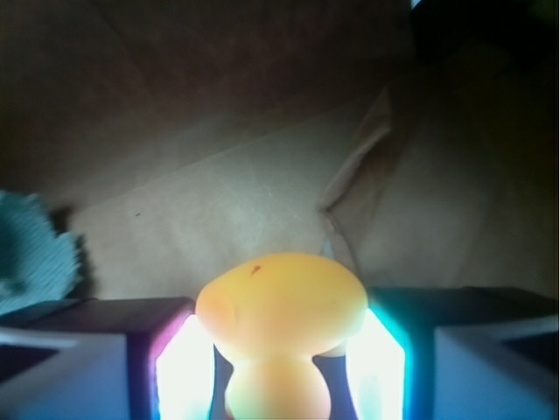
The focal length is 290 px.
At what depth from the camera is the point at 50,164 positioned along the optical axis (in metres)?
0.101

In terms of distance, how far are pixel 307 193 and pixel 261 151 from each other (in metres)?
0.021

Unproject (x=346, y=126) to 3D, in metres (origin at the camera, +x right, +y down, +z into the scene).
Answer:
(0.025, -0.028, 0.091)

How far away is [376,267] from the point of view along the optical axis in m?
0.085

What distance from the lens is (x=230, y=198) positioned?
0.317 feet

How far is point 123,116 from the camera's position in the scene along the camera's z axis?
95 mm

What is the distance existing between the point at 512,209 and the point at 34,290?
0.150 m

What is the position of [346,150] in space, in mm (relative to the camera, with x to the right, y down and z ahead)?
(25, -20, 90)

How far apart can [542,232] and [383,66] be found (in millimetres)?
67

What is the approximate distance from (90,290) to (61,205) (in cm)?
3.5

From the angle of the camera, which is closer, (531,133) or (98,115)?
(531,133)

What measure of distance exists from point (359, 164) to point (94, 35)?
0.281ft

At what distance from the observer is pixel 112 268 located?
10.2cm

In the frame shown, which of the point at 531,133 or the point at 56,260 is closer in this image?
the point at 531,133

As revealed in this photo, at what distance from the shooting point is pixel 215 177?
9.8 centimetres

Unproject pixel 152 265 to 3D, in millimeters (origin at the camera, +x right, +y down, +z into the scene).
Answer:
(-39, 18, 100)

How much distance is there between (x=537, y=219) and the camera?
7.5cm

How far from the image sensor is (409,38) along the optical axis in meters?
0.081

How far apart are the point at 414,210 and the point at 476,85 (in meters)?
0.040

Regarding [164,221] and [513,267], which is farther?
[164,221]

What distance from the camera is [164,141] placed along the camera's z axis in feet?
0.328
